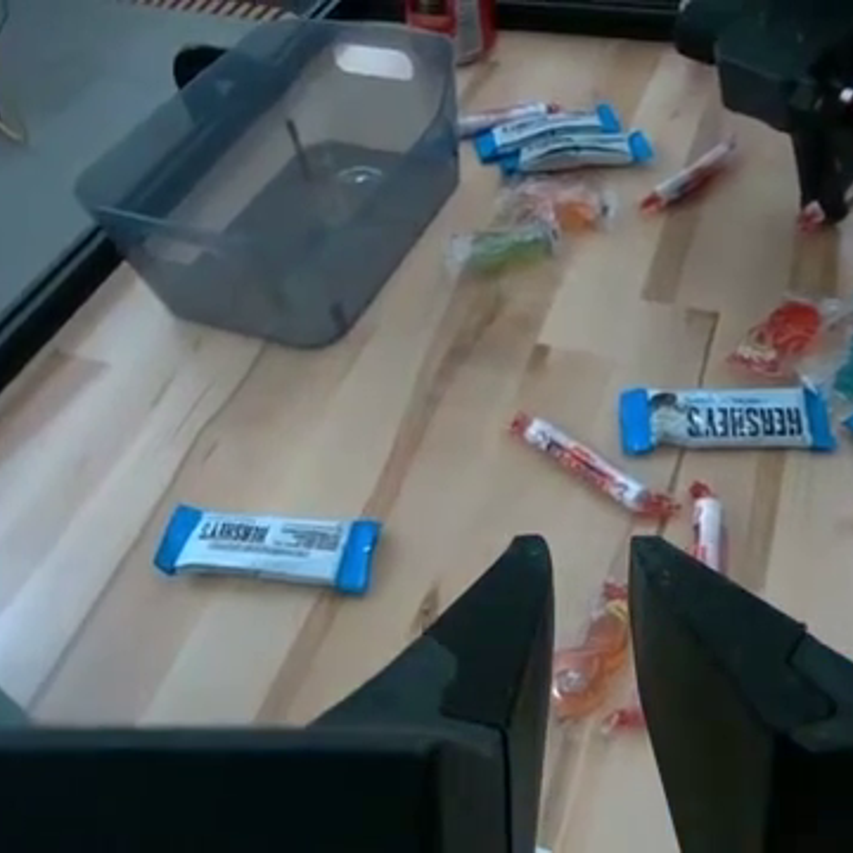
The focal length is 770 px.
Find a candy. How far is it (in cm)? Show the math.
Location: (311, 553)
Edge pixels: (264, 577), (270, 518)
Apparent span = sqrt((270 - 264)**2 + (577 - 518)**2) = 59 px
Actual span ~ 2.7 cm
Depth = focal length * actual span / apparent span = 770 * 2.7 / 59 = 35.2 cm
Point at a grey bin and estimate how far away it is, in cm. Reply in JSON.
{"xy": [264, 200], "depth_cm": 49.2}
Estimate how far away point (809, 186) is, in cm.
42.0
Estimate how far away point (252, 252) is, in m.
0.36
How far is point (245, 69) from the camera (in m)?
0.47
